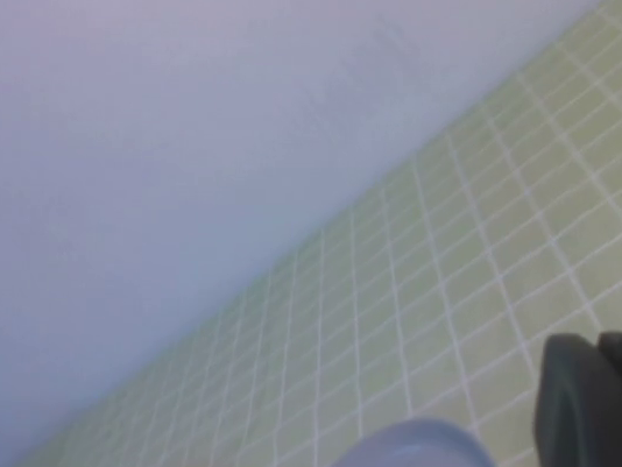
How far back is the surface at (x=91, y=276) relative to the surface at (x=362, y=401), as seen by the camera? Report lengths in centimetres.
Answer:
Roughly 36.7 centimetres
Can you see whether the surface at (x=573, y=304) or the surface at (x=558, y=5) is farther from the camera?
Answer:
The surface at (x=558, y=5)
Next: the pale wall at pixel (x=189, y=139) or the surface at (x=437, y=322), which is closer to the camera?
Answer:
The surface at (x=437, y=322)
